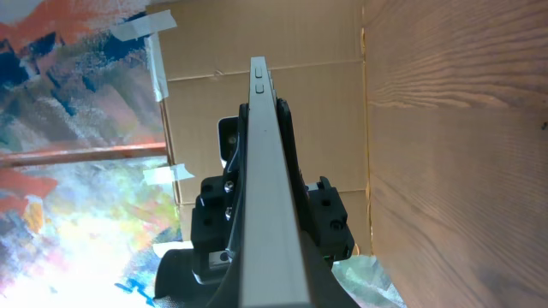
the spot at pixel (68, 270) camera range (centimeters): 97.8
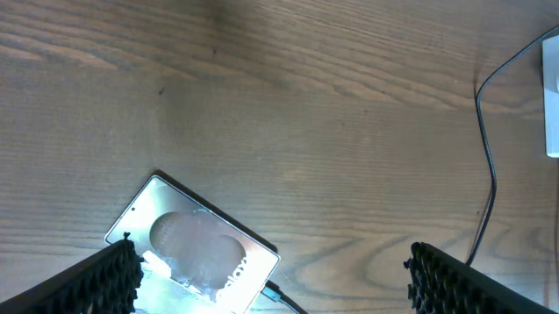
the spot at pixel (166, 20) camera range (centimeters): 29.9
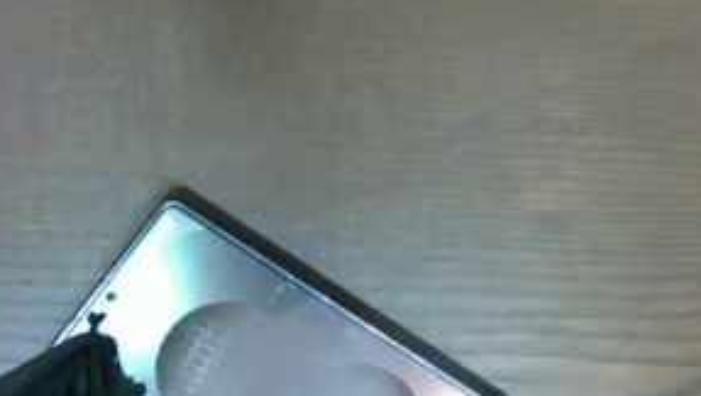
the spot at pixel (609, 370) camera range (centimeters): 33.8
